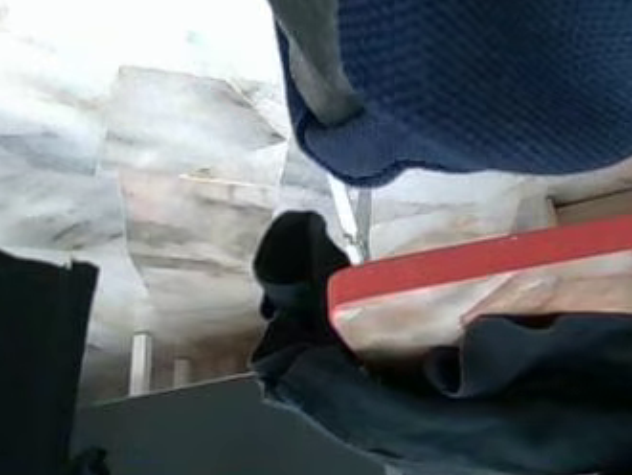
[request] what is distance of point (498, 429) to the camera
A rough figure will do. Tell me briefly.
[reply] Depth: 36 cm.
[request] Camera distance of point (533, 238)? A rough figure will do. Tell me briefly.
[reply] Somewhere near 31 cm.
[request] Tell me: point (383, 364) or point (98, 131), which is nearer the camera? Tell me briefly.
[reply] That's point (383, 364).
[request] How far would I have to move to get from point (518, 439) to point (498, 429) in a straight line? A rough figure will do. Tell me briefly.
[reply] Somewhere around 1 cm.
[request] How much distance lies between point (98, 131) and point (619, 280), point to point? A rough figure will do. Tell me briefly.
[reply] My estimate is 124 cm.
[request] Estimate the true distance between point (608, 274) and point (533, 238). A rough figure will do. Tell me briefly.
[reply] approx 4 cm
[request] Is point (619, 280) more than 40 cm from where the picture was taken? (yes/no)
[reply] no
